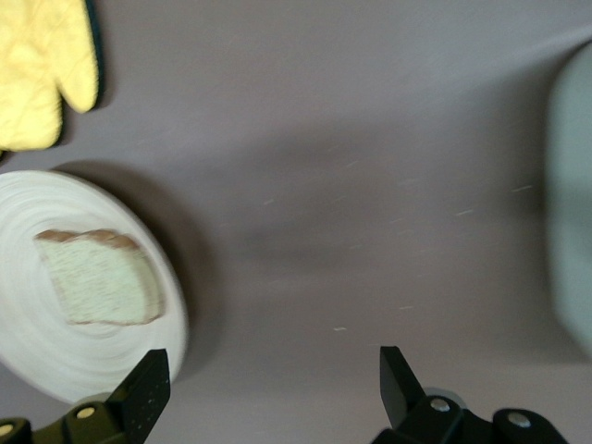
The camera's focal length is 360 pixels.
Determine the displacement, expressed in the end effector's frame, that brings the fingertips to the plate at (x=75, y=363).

Left by 275 millimeters, down by 155 millimeters, forward by 282 millimeters

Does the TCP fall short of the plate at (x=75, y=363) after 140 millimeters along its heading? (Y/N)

Y

